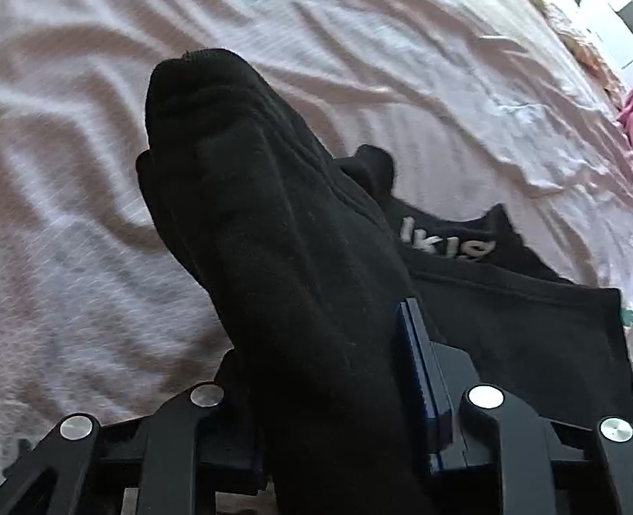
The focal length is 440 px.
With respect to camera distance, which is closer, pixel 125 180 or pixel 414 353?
pixel 414 353

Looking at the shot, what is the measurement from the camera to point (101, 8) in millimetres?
205

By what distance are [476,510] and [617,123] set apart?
828mm

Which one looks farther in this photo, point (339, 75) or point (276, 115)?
point (339, 75)

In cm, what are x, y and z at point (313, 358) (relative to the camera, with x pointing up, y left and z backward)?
(-2.1, 0.1, -9.0)

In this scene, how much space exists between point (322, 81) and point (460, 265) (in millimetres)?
153

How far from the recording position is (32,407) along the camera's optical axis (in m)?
0.13

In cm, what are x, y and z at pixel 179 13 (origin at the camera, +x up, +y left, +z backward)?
(15.0, 9.0, -23.6)

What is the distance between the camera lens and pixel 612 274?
15.67 inches

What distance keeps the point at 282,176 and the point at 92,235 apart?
0.347ft

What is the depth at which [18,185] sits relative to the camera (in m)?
0.15

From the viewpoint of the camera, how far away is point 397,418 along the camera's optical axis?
0.290 feet

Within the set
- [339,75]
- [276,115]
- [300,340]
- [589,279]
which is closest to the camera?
[300,340]

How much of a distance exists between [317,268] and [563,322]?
269mm

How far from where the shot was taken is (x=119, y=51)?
20.4cm

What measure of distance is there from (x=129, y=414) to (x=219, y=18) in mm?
244

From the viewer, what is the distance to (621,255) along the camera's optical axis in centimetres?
44.1

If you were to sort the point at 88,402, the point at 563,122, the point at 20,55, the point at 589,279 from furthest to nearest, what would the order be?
the point at 563,122
the point at 589,279
the point at 20,55
the point at 88,402

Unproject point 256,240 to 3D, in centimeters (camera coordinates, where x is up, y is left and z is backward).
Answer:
(0.4, 1.3, -9.6)

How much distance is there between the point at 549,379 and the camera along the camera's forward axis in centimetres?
25.4

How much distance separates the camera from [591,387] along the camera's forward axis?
0.882 feet

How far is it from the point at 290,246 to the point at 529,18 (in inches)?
35.11

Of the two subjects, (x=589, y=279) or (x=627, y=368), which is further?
(x=589, y=279)
